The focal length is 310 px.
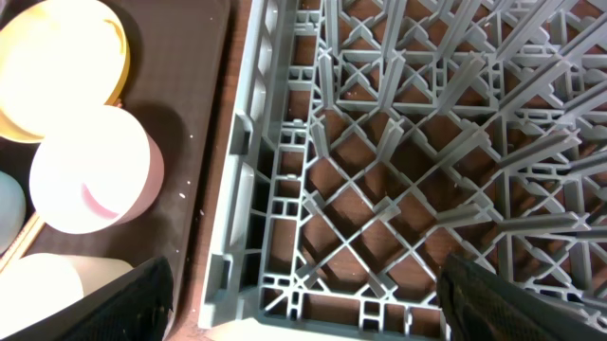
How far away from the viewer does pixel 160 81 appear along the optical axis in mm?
348

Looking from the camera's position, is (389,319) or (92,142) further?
(92,142)

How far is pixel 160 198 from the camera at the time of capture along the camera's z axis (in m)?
0.315

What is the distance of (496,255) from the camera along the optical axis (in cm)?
25.9

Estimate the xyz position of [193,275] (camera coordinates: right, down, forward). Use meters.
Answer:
(-0.103, 0.102, 0.294)

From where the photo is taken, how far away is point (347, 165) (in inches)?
11.66

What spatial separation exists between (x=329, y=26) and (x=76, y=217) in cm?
29.7

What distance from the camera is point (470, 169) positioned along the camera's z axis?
0.918ft

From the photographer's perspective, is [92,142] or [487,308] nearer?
[487,308]

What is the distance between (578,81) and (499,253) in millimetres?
176

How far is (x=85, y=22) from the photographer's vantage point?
14.61 inches

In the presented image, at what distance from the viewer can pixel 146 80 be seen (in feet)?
1.153

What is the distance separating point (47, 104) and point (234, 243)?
0.317m

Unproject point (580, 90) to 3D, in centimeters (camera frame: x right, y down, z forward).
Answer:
(25.5, -7.2, 27.8)

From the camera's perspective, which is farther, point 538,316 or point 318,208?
point 318,208

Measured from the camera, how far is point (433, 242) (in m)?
0.270

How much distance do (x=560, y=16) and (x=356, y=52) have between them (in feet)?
0.642

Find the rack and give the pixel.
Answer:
(379,190)
